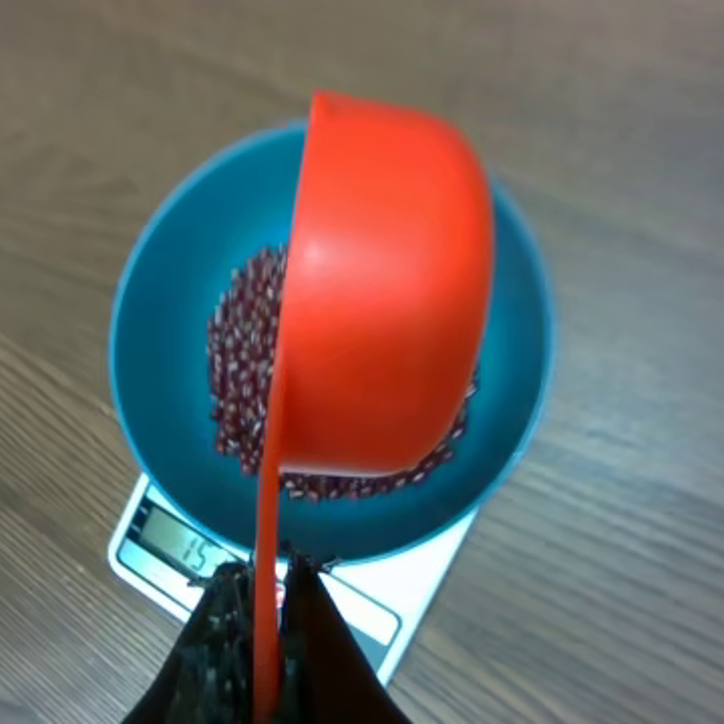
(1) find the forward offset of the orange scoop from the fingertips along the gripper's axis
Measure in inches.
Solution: About 1.0 inches
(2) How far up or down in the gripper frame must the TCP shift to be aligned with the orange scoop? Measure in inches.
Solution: 1.6 inches up
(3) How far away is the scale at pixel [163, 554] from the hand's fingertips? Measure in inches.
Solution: About 9.9 inches
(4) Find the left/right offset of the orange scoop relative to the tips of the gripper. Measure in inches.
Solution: 0.6 inches to the right
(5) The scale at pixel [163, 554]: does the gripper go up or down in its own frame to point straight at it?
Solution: Down
